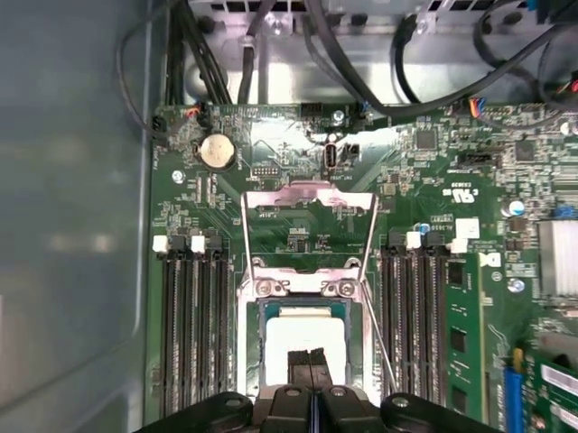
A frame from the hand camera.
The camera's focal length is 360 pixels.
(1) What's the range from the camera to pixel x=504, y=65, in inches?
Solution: I'd say 7.7 in.
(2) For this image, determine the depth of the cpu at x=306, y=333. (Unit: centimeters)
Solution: 19.5 cm or so.
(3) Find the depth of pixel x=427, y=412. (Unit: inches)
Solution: I'd estimate 3.7 in.
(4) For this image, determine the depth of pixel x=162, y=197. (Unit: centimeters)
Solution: Approximately 21.1 cm.
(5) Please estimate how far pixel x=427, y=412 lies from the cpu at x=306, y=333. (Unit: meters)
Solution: approx 0.104 m
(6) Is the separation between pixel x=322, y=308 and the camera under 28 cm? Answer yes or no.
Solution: yes
